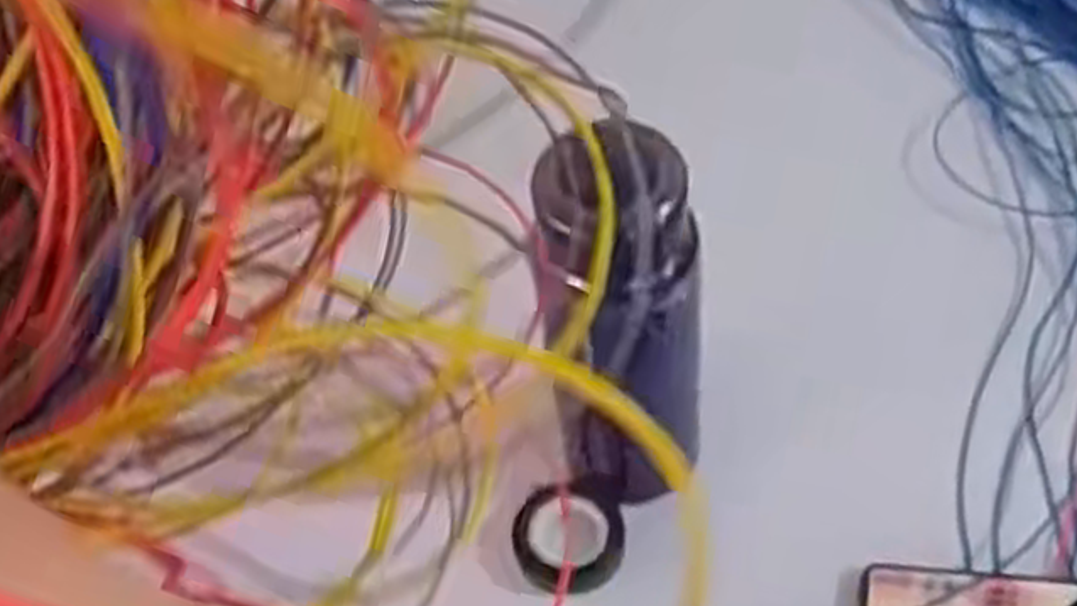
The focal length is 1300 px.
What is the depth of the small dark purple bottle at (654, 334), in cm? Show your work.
Edges: (608, 118), (637, 504)
Real span ≈ 18.8 cm
Span in pixels = √((637 - 608)² + (504 - 118)²) = 387 px
Distance = focal length × real span / span in pixels = 1300 × 18.8 / 387 = 63.2 cm
